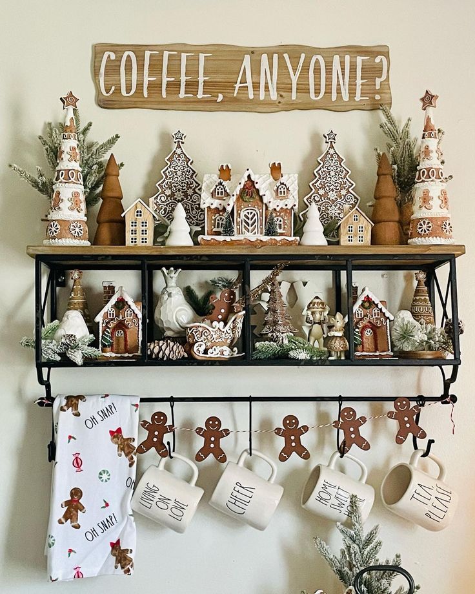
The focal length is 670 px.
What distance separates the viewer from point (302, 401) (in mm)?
1581

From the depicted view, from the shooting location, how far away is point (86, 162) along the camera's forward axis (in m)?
1.57

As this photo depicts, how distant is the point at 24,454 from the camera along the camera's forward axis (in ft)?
5.22

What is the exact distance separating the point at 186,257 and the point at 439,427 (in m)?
0.74

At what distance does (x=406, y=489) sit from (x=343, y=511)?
0.16 meters

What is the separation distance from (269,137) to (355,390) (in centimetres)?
66

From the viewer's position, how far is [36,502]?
5.19 feet

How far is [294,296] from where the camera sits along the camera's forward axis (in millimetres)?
1615

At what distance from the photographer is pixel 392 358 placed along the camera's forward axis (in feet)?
4.93

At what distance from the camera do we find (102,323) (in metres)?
1.51

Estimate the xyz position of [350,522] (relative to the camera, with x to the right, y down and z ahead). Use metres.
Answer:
(0.27, 0.53, 1.57)

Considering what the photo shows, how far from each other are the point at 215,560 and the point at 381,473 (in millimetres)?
449

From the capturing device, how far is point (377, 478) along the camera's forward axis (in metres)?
1.61

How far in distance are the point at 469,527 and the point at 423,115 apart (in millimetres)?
1011

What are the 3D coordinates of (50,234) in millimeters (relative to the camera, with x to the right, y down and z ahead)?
(-415, -139, 1472)

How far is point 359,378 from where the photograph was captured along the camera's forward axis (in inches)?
63.7

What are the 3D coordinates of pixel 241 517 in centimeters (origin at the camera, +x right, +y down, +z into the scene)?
(1, 50, 151)

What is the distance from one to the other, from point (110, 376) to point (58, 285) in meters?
0.25
